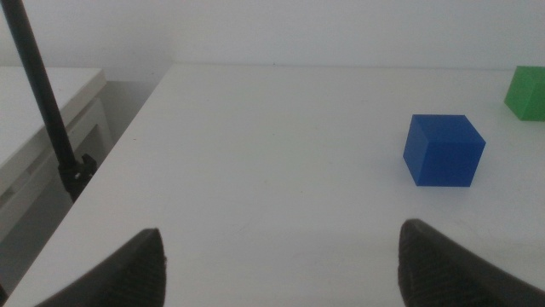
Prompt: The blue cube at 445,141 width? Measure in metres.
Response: around 0.072 metres

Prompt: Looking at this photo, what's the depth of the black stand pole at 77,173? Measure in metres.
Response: around 0.461 metres

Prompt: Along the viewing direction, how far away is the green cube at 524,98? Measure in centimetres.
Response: around 46.4 centimetres

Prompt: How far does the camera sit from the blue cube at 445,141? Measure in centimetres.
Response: around 33.3 centimetres

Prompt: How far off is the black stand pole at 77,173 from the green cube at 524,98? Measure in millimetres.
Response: around 543 millimetres

